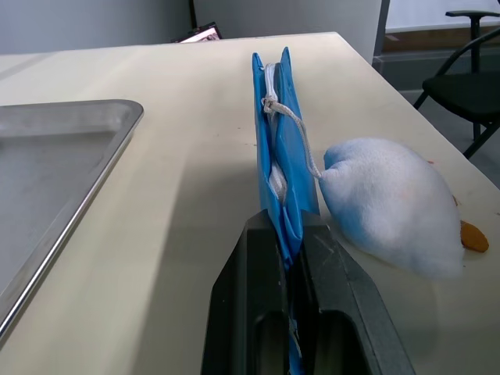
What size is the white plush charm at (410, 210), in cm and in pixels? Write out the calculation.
Physical size ≈ 6.4 cm
Edges: (325, 170), (459, 234)
Apparent size = √((459 - 325)² + (234 - 170)²) = 148 px
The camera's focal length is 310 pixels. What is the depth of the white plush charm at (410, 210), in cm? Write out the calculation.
Depth = focal length · physical size / apparent size = 310 · 6.4 / 148 = 13.4 cm
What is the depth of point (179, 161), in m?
0.252
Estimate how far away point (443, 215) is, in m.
0.131
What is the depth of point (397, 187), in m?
0.136
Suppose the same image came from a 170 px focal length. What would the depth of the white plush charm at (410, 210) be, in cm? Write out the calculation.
Depth = focal length · physical size / apparent size = 170 · 6.4 / 148 = 7.4 cm
